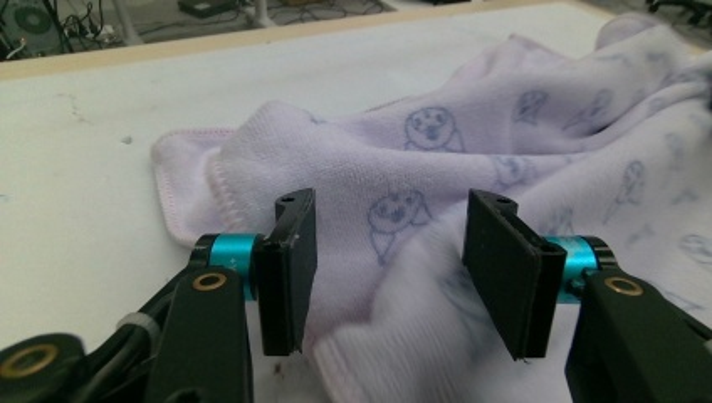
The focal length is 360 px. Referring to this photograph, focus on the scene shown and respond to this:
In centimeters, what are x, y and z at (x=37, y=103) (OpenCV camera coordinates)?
(-19.1, -5.8, 21.7)

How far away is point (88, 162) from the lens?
0.186 meters

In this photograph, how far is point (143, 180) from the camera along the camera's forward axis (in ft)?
0.593

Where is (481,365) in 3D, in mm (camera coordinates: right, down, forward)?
(34, 44, 97)

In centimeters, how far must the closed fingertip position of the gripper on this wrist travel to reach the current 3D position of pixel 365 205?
2.4

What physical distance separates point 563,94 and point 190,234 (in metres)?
0.212

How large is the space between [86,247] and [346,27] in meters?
0.282

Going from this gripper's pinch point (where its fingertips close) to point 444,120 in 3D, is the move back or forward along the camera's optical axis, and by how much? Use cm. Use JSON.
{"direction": "forward", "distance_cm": 7.3}

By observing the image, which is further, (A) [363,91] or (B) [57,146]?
(A) [363,91]

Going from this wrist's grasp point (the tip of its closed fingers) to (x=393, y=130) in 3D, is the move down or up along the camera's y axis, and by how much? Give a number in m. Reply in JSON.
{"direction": "up", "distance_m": 0.041}

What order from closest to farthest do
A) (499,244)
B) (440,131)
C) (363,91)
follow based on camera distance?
(499,244)
(440,131)
(363,91)

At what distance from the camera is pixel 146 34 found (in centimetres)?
161.9

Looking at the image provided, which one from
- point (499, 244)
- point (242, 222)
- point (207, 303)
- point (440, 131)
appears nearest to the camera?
point (207, 303)

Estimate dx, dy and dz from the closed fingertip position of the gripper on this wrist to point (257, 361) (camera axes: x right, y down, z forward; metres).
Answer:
(-0.044, 0.049, 0.013)

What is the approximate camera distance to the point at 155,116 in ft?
0.714

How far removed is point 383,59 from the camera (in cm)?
29.6

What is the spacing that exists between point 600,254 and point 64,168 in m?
0.226

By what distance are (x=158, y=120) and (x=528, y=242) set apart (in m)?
0.215

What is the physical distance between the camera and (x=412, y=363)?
0.302 ft

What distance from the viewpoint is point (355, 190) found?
136mm

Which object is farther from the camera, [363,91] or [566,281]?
[363,91]

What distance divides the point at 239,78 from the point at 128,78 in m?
0.073

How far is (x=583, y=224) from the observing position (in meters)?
0.167

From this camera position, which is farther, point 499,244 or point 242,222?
point 242,222

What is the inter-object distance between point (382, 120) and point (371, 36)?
182mm

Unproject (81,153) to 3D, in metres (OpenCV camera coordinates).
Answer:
(-0.144, -0.024, 0.190)

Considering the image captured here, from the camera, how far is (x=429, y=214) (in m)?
0.147
